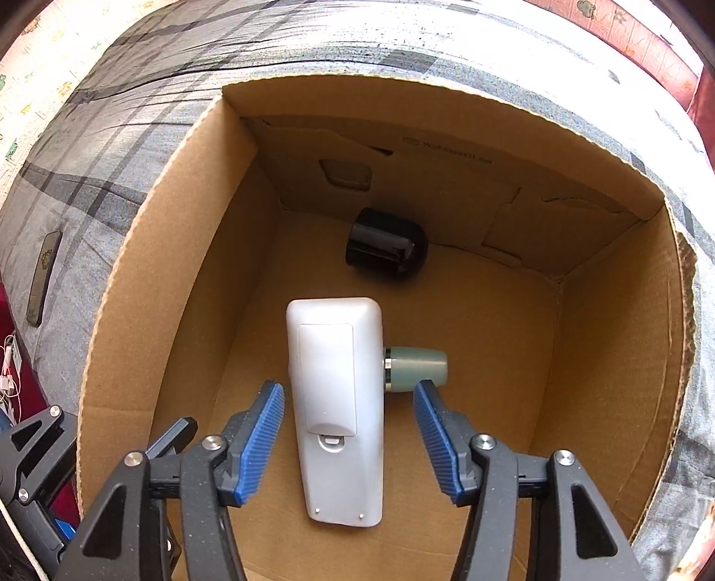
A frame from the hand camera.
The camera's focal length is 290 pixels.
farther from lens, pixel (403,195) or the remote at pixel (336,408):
pixel (403,195)
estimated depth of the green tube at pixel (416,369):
14.0 centimeters
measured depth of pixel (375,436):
12.6 centimeters
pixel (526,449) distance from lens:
14.0 centimeters
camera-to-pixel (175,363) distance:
12.2 centimeters
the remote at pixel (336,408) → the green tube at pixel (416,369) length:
4.5 centimeters
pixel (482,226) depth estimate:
15.2 centimeters
